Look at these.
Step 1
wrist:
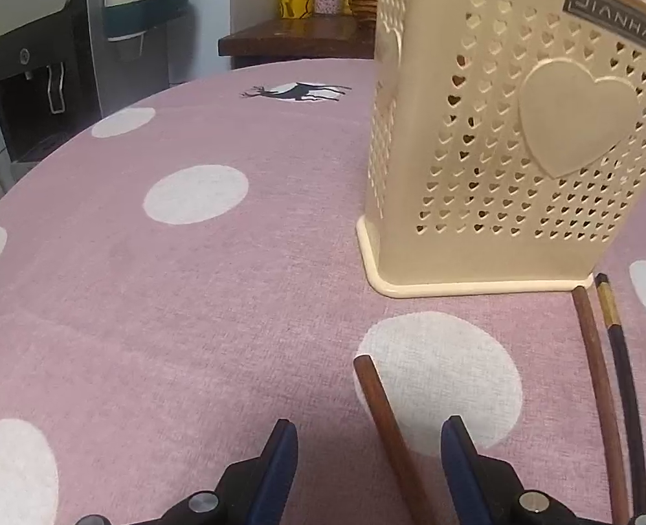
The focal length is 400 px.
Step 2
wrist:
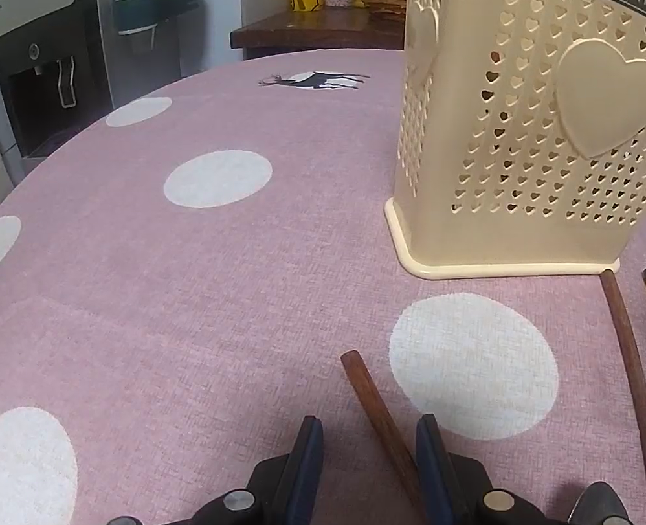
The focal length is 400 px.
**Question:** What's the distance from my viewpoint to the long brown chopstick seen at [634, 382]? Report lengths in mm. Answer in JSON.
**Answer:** {"estimate_mm": 129}

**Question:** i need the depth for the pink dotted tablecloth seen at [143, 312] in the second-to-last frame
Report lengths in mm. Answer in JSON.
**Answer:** {"estimate_mm": 174}

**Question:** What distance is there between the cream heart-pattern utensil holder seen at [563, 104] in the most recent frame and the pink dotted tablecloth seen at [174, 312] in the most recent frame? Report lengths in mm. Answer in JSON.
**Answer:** {"estimate_mm": 175}

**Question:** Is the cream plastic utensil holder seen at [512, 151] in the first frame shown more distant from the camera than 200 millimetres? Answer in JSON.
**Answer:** {"estimate": false}

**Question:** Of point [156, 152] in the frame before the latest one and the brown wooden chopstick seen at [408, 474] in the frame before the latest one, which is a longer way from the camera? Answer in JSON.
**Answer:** {"estimate": "point [156, 152] in the frame before the latest one"}

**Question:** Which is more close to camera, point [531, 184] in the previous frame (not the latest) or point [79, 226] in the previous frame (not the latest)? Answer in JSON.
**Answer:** {"estimate": "point [531, 184] in the previous frame (not the latest)"}

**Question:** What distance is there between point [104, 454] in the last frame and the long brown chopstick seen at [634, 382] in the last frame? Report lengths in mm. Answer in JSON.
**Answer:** {"estimate_mm": 220}

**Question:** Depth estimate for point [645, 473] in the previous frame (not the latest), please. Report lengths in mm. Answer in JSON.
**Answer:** {"estimate_mm": 107}

